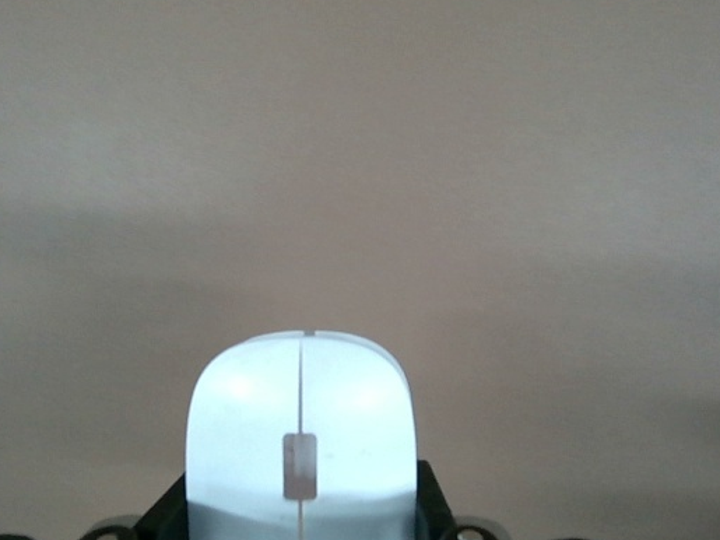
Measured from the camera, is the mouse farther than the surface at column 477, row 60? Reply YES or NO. NO
